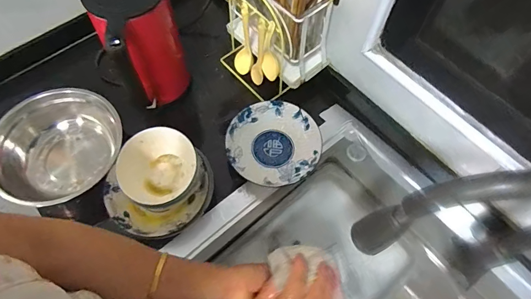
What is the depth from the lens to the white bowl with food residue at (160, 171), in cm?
61.4
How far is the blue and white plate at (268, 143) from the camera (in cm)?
70.0
